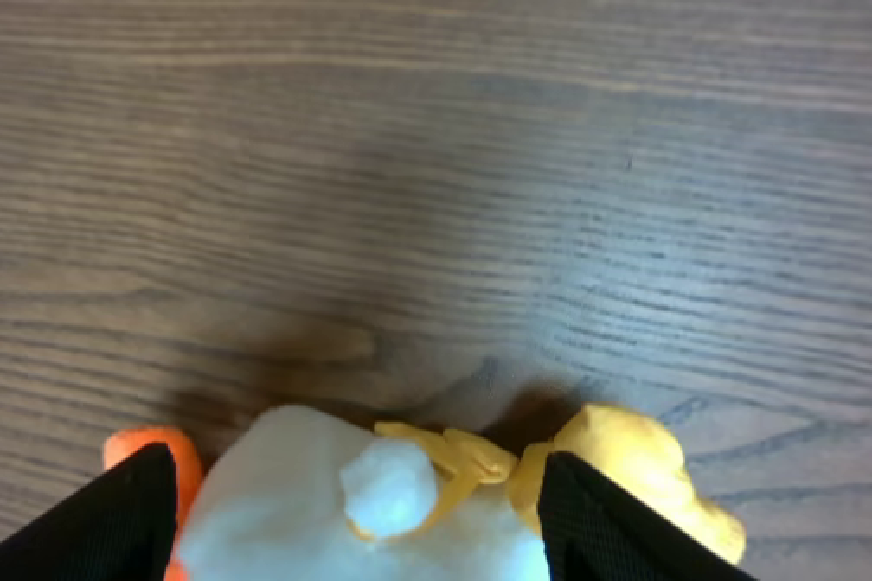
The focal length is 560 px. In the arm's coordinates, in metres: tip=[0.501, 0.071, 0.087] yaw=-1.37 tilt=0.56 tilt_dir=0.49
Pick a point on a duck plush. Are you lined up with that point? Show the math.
Duck plush: at (362, 517)
Spot straight below the gripper: (407, 395)
Gap right in the picture ≈ -0.004 m
Gap up in the picture ≈ -0.018 m
Picture right, in the arm's axes = (cos(yaw), sin(yaw)) = (cos(-1.37), sin(-1.37)) = (0.199, -0.980)
Picture up, in the arm's axes = (-sin(yaw), cos(yaw)) = (0.980, 0.199)
Move = gap right × picture right + gap up × picture up = -0.004 × (0.199, -0.980) + (-0.018) × (0.980, 0.199) = (-0.018, 0.000) m
Goal = tip + move = (0.501, 0.071) + (-0.018, 0.000) = (0.483, 0.071) m
Distance to move = √((-0.018)² + 0.000²) = 0.018 m
Lined up (within 0.02 m)? 0.018 < 0.02, so yes
